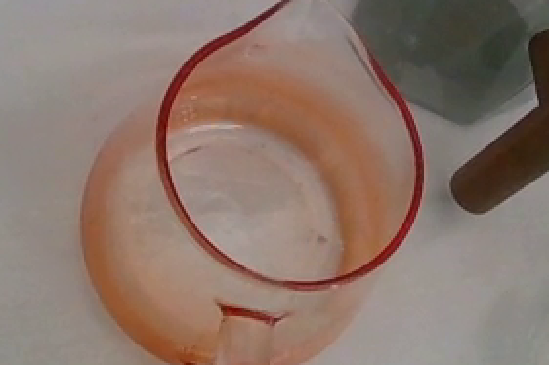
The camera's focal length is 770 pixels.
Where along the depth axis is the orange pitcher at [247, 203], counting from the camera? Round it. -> approximately 28cm
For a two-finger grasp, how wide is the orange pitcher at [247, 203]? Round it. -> approximately 11cm
